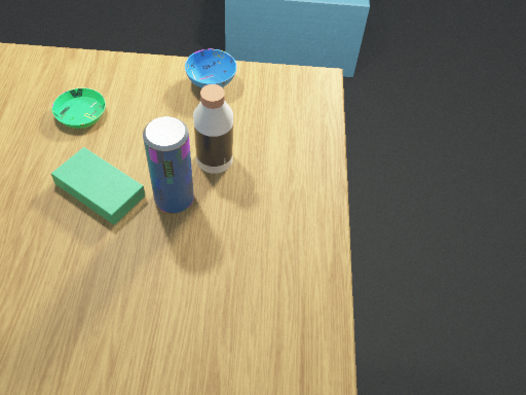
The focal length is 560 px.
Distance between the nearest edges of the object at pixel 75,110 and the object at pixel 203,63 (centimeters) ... 12.8
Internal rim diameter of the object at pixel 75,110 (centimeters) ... 7.4
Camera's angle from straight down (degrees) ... 36
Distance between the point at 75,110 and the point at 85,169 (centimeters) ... 13.5
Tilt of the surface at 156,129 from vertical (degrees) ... 90
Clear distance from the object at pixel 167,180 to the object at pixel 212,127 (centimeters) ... 3.5
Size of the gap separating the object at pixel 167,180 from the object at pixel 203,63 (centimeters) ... 16.6
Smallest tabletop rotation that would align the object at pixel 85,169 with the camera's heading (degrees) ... 59
